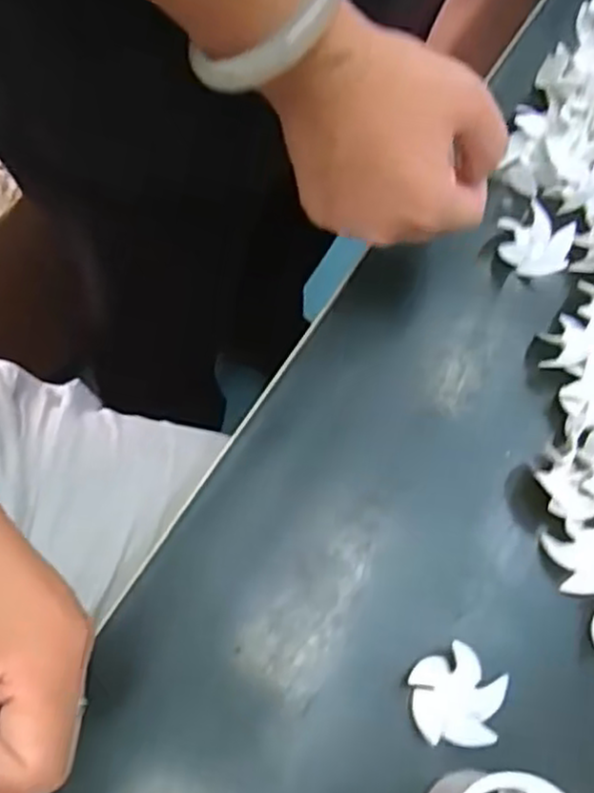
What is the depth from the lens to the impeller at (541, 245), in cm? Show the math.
Edge pixels: (497, 242), (575, 242)
True size parallel to the image plane ≈ 4.4 cm
Apparent size = 575 − 497 = 78 px
Focal length ≈ 720 px
Distance from the camera = focal length × true size / apparent size = 720 × 4.4 / 78 = 40.6 cm
